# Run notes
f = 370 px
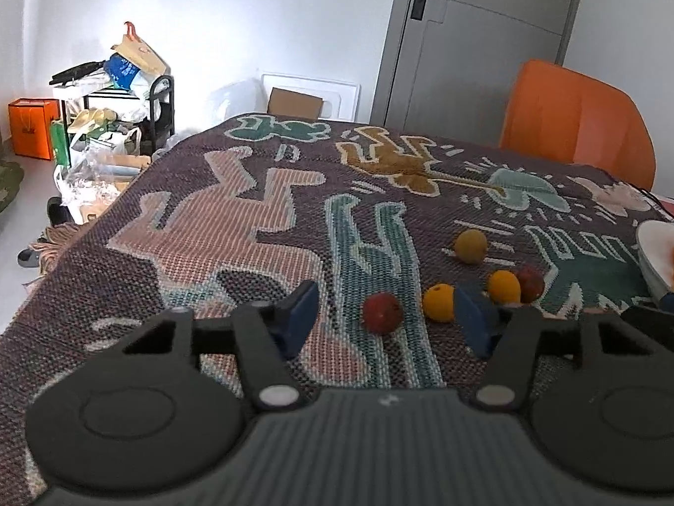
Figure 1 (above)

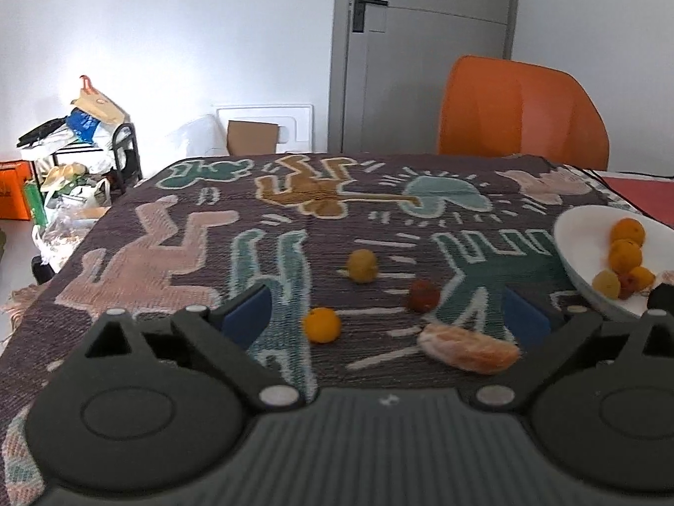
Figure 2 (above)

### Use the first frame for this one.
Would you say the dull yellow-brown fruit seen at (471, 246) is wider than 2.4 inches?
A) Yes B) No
B

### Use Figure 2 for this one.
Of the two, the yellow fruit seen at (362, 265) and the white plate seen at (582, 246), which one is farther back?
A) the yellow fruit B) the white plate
B

